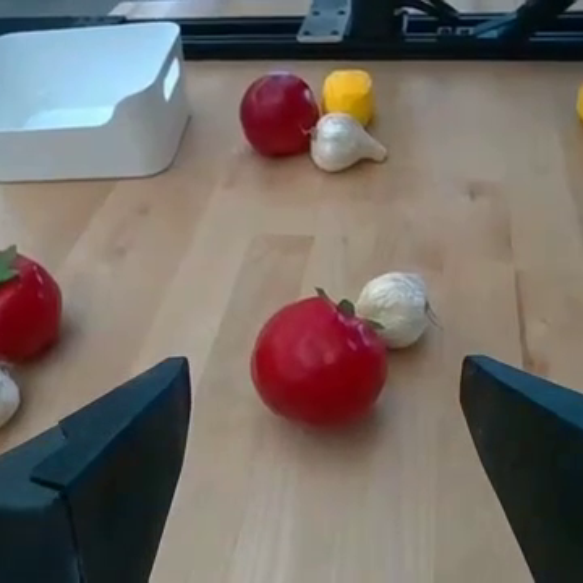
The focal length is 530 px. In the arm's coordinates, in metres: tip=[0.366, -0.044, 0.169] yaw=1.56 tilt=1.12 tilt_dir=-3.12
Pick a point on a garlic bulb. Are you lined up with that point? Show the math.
Garlic bulb: pixel (392, 308)
Going straight down, the gripper lands: below the picture
Offset right in the picture ≈ 0.045 m
Offset up in the picture ≈ 0.137 m
Picture right, in the arm's axes = (cos(yaw), sin(yaw)) = (cos(1.56), sin(1.56)) = (0.011, 1.000)
Picture up, in the arm's axes = (-sin(yaw), cos(yaw)) = (-1.000, 0.011)
Move = offset right · picture right + offset up · picture up = 0.045 · (0.011, 1.000) + 0.137 · (-1.000, 0.011) = (-0.137, 0.047) m
Goal = tip + move = (0.366, -0.044) + (-0.137, 0.047) = (0.229, 0.003) m
Length of the move = √((-0.137)² + 0.047²) = 0.145 m
Lined up (within 0.02 m)? 0.145 ≥ 0.02, so no
